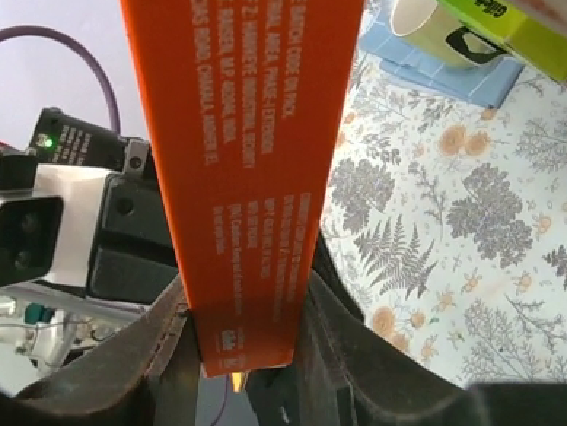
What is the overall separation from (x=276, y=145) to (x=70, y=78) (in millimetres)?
946

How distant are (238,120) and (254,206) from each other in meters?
0.018

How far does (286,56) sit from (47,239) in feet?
0.766

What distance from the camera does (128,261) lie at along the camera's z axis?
0.257 metres

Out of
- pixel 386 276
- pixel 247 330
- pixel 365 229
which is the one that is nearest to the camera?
pixel 247 330

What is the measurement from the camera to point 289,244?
9.3 cm

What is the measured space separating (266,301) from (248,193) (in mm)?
36

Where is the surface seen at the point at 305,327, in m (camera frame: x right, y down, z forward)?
(0.004, 0.022, 0.113)

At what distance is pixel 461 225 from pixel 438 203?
0.164ft

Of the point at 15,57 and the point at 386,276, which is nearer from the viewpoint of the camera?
the point at 386,276

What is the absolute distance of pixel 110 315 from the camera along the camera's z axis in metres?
1.108

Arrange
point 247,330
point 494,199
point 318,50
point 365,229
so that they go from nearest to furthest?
1. point 318,50
2. point 247,330
3. point 494,199
4. point 365,229

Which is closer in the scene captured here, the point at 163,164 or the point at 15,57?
the point at 163,164

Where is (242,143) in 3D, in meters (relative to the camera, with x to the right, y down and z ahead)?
(-0.005, -0.009, 0.070)

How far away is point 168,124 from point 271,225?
1.05 inches

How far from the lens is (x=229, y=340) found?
12.2 centimetres

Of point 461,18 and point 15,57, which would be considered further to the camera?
point 15,57

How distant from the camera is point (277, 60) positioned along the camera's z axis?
2.42 inches

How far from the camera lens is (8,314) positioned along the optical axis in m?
1.640

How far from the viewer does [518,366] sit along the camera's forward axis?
1.767 feet

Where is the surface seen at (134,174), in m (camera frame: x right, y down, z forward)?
(-0.070, -0.018, 0.266)

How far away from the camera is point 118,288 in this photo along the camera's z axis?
0.260 m

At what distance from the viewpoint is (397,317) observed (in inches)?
26.88
